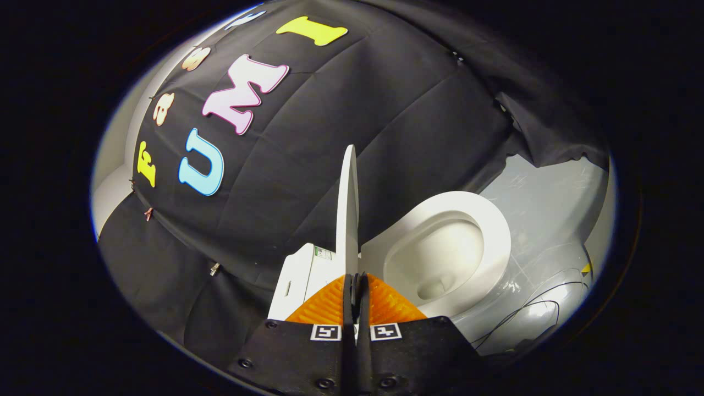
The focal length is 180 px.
Measured from the camera, the closer of pixel (227, 249) and pixel (326, 106) is pixel (326, 106).
In this image, the depth of pixel (301, 180) is roughly 67.8 cm.
Looking at pixel (354, 106) and pixel (267, 303), the one further back is pixel (267, 303).
From the viewpoint of this photo, pixel (324, 292) is 10.9 cm away.
Relative to the camera, pixel (430, 127) sits at a depth of 57.2 cm.
The segment joining pixel (301, 180) and pixel (326, 106) has a length of 33.5 cm.
